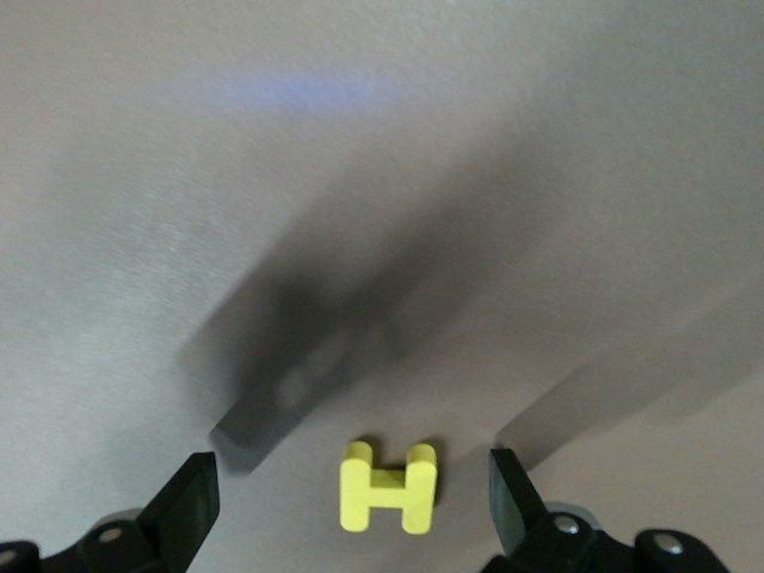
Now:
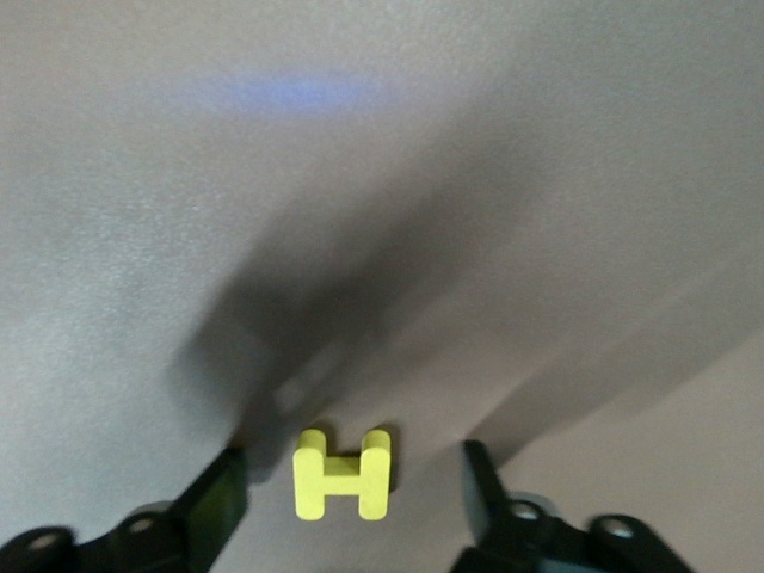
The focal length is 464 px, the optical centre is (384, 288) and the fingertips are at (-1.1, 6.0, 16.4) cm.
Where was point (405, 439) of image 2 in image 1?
[446, 451]
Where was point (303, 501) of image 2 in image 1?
[348, 513]
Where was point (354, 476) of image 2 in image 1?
[399, 488]
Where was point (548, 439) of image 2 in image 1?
[585, 448]
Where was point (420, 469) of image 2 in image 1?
[461, 481]
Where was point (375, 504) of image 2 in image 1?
[419, 518]
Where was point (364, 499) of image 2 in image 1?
[408, 512]
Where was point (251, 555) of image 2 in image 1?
[293, 565]
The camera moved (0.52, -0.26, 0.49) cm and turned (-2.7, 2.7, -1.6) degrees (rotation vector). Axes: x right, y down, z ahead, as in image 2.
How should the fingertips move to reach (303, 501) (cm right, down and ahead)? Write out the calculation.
Same point in image 1: (348, 513)
Lens distortion: small
With the camera's turn undone = (348, 513) rotated by (2.7, -2.7, 1.6) degrees = (321, 486)
Disparity in x = 321 - 303 = 18 px
Pixels from centre = 321 - 384 = -63 px
Depth = (focal length · move right - pixels from centre · move ahead) / disparity = (464 · 0.52 - (-63) · 0.49) / 18 = (241.28 - (-30.87)) / 18 = 272.15 / 18 = 15.1 cm
Right of the camera = (x - centre x) · depth / focal length = (303 - 384) · 15.1 / 464 = -2.6 cm
Down from the camera = (y - centre y) · depth / focal length = (501 - 288) · 15.1 / 464 = 6.9 cm
Offset = (right, down, depth) - fingertips = (-2.6, 6.9, 15.1) - (-1.1, 6.0, 16.4) = (-1.5, 0.9, -1.3) cm
Would the fingertips close on that exact spot? yes
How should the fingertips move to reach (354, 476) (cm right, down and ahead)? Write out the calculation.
Same point in image 1: (399, 488)
Lens distortion: small
With the camera's turn undone = (399, 488) rotated by (2.7, -2.7, 1.6) degrees = (372, 463)
Disparity in x = 372 - 354 = 18 px
Pixels from centre = 372 - 384 = -12 px
Depth = (focal length · move right - pixels from centre · move ahead) / disparity = (464 · 0.52 - (-12) · 0.49) / 18 = (241.28 - (-5.88)) / 18 = 247.16 / 18 = 13.7 cm
Right of the camera = (x - centre x) · depth / focal length = (354 - 384) · 13.7 / 464 = -0.9 cm
Down from the camera = (y - centre y) · depth / focal length = (476 - 288) · 13.7 / 464 = 5.6 cm
Offset = (right, down, depth) - fingertips = (-0.9, 5.6, 13.7) - (-1.1, 6.0, 16.4) = (0.2, -0.4, -2.7) cm
Would the fingertips close on that exact spot? maybe
